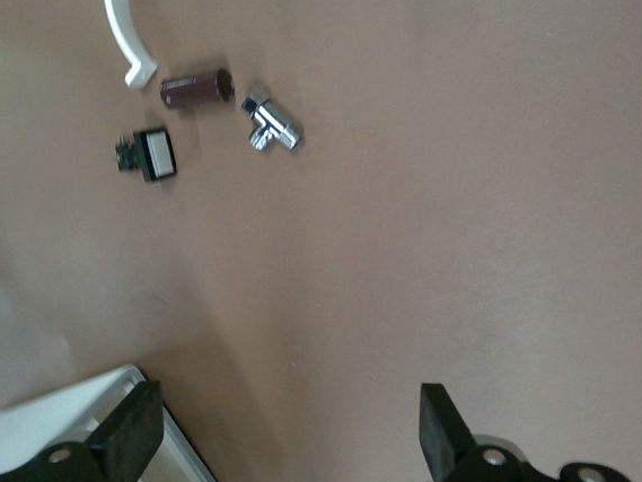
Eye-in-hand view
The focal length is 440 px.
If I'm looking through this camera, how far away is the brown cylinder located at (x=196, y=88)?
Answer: 38.5 cm
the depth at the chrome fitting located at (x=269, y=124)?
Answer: 38.3 cm
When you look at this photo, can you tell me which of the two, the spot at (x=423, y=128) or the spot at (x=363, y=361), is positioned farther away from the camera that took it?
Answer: The spot at (x=363, y=361)
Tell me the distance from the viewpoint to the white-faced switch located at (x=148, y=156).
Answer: 41.7 cm
